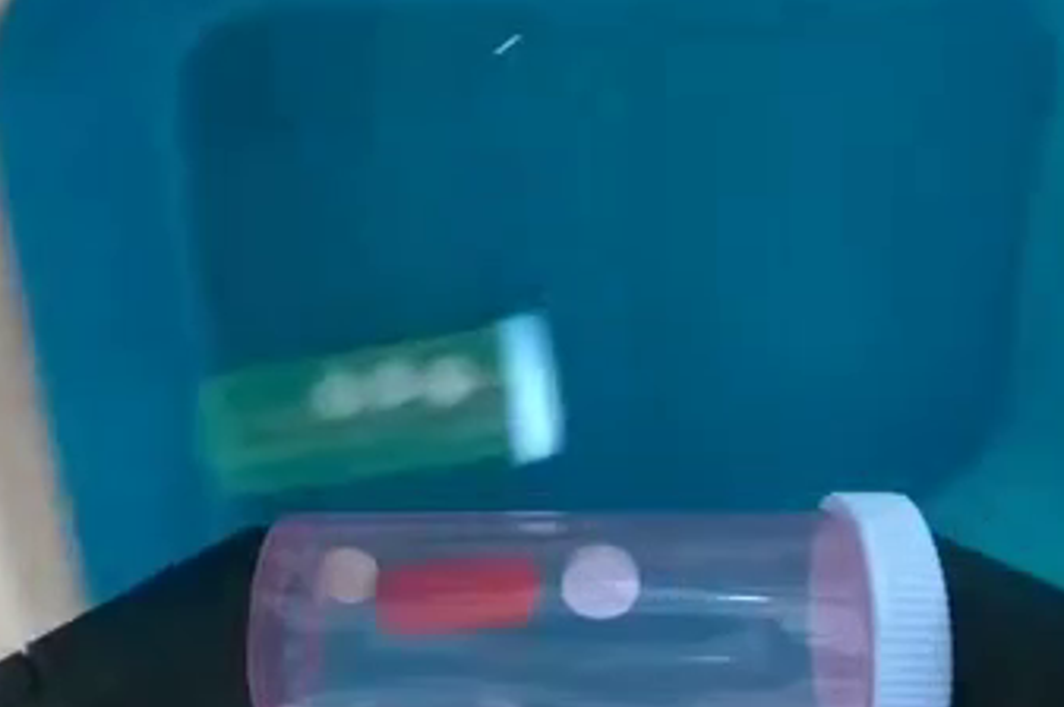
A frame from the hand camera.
A gripper closing on the green bottle @ (383, 405) needs an opening of about 2.4 centimeters.
The distance between the lens and the green bottle @ (383, 405) is 18.4 centimeters.
The direct distance between the pink pill bottle @ (541, 626) and the green bottle @ (383, 405) works out to 9.7 centimeters.
The white cap is at a depth of 9.0 centimeters.
